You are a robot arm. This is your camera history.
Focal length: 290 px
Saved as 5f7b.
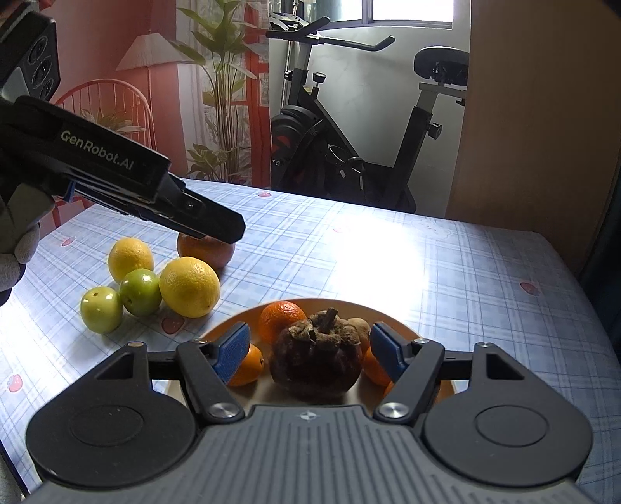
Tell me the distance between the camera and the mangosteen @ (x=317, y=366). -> 16.2 centimeters.
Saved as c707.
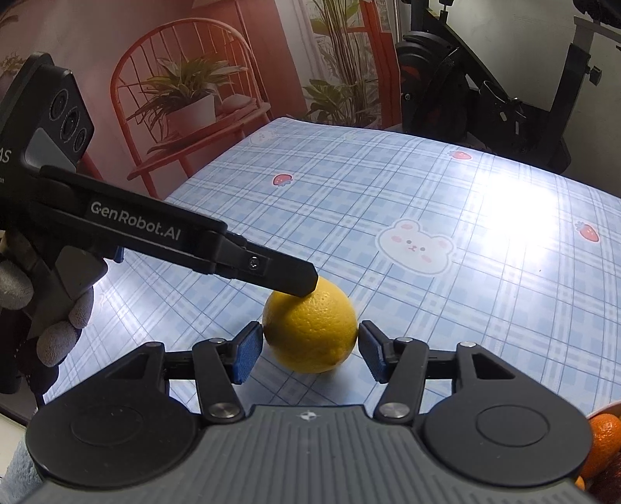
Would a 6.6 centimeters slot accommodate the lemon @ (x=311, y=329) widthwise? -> Yep.
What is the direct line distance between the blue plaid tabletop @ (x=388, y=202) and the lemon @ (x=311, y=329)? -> 18.2 centimeters.
